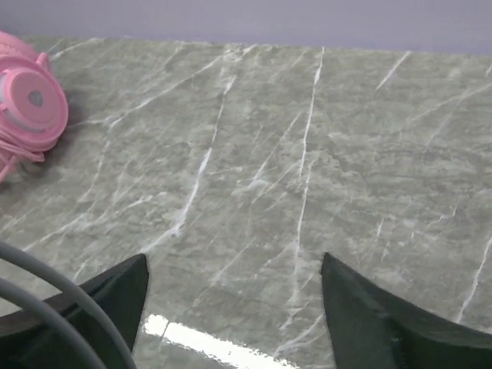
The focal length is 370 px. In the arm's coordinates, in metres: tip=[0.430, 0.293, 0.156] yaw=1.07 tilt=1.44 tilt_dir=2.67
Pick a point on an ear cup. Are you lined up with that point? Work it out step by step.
Ear cup: pixel (9, 95)
Going straight down, the gripper lands at: (288, 345)
Gap right in the picture ≈ -0.257 m
Gap up in the picture ≈ 0.239 m
Picture right, in the arm's axes = (cos(yaw), sin(yaw)) = (cos(1.07), sin(1.07)) = (0.480, 0.877)
Picture up, in the arm's axes = (-sin(yaw), cos(yaw)) = (-0.877, 0.480)
Move = gap right × picture right + gap up × picture up = -0.257 × (0.480, 0.877) + 0.239 × (-0.877, 0.480) = (-0.333, -0.111) m
New position = tip + move = (0.430, 0.293) + (-0.333, -0.111) = (0.097, 0.182) m
Length of the move = √((-0.333)² + (-0.111)²) = 0.351 m
Lined up (within 0.02 m)? 0.351 ≥ 0.02, so no
